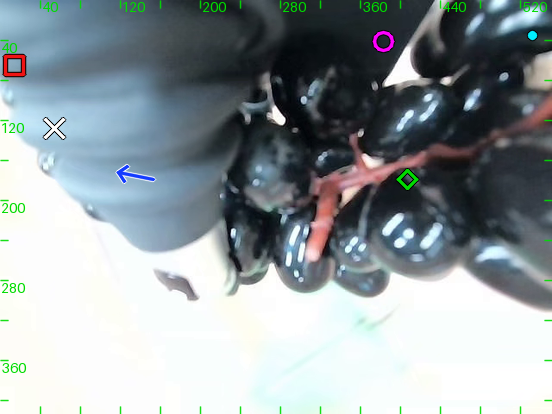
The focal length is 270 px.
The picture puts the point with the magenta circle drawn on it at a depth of 7 centimeters.
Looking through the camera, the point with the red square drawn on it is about 4 centimeters away.
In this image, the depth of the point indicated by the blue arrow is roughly 6 centimeters.
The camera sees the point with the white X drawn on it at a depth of 5 centimeters.
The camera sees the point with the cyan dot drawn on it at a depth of 6 centimeters.
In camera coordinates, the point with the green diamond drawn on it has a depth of 7 centimeters.
